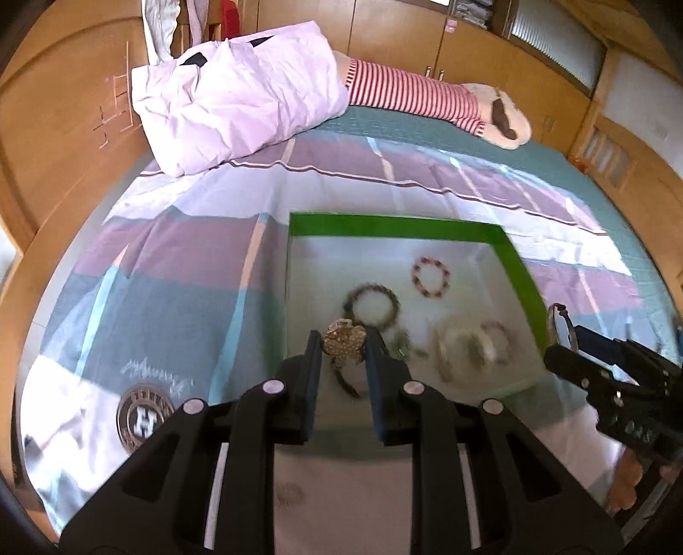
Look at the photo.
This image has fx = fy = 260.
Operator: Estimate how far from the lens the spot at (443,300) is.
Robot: 306mm from the camera.
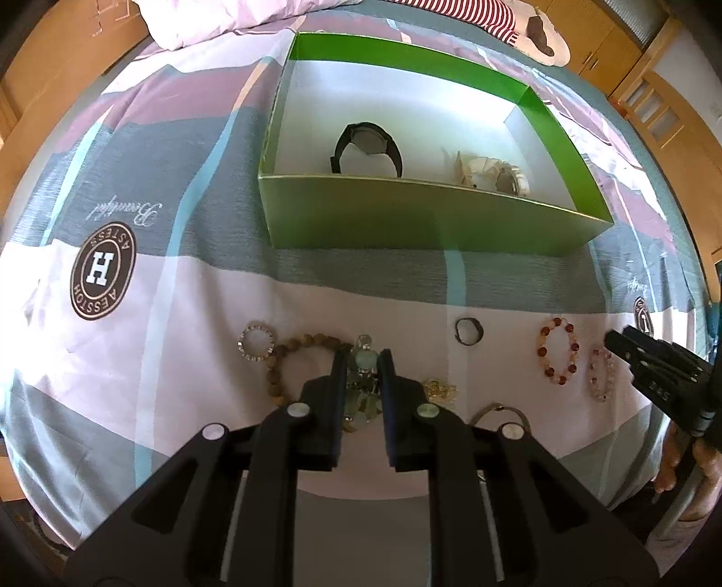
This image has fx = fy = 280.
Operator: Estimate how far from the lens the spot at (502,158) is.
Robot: 259mm from the camera.
